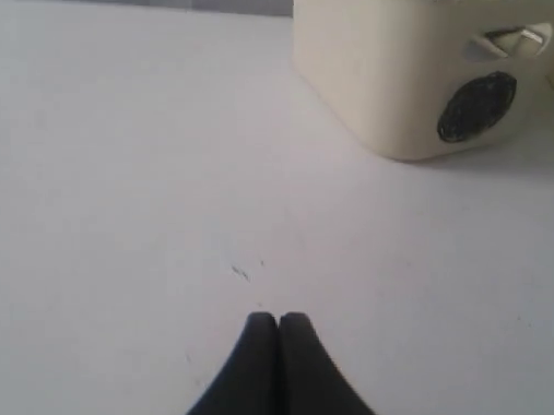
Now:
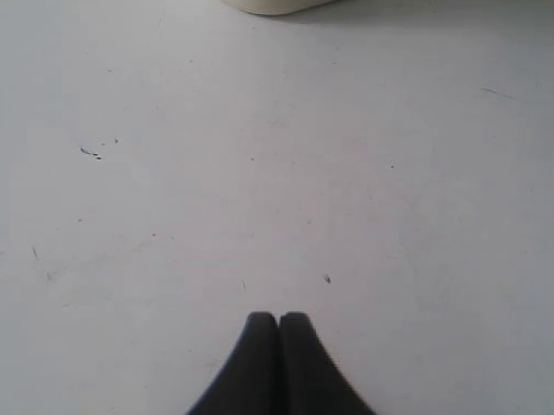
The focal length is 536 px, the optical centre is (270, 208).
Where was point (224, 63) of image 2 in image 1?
[359, 200]
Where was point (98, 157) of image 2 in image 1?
[246, 277]
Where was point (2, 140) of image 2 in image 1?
[171, 251]
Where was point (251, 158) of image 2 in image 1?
[380, 295]
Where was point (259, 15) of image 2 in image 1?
[395, 160]
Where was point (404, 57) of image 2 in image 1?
[533, 212]
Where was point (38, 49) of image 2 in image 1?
[205, 173]
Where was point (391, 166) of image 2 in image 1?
[517, 323]
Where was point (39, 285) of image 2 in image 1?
[192, 389]
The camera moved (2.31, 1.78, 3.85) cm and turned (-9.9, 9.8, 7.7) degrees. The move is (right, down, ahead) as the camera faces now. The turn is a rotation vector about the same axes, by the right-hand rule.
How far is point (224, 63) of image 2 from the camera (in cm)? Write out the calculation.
In image 1: (359, 200)
Lens distortion: small
Corrected for the turn = (359, 200) rotated by (9.9, -9.8, -7.7) degrees = (259, 101)
Shift in y = 101 - 63 = 38 px
Pixels from centre = 101 - 208 = -107 px
Depth = (focal length · move down - pixels from centre · move ahead) / shift = (536 · 1.78 - (-107) · 3.85) / 38 = (954.08 - (-411.95)) / 38 = 1366.03 / 38 = 35.9 cm
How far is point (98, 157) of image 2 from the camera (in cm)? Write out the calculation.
In image 1: (246, 277)
Lens distortion: small
Corrected for the turn = (246, 277) rotated by (9.9, -9.8, -7.7) degrees = (157, 193)
Shift in x = 157 - 98 = 59 px
Pixels from centre = 157 - 270 = -113 px
Depth = (focal length · move right - pixels from centre · move ahead) / shift = (536 · 2.31 - (-113) · 3.85) / 59 = (1238.16 - (-435.05)) / 59 = 1673.21 / 59 = 28.4 cm
